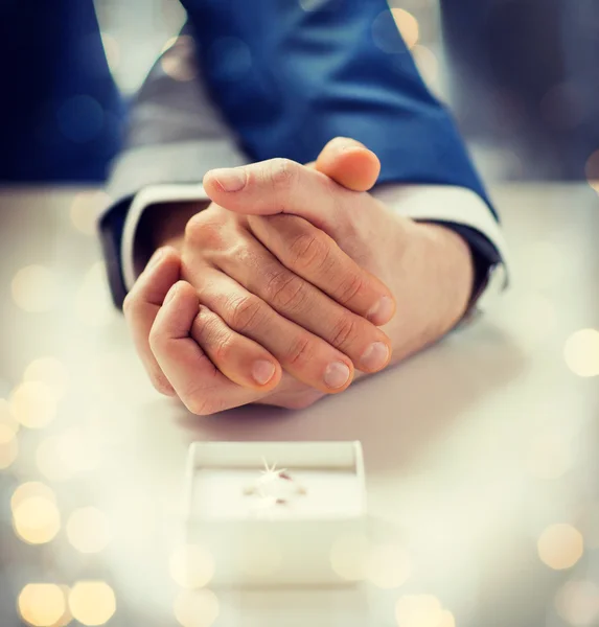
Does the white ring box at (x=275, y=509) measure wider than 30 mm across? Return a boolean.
True

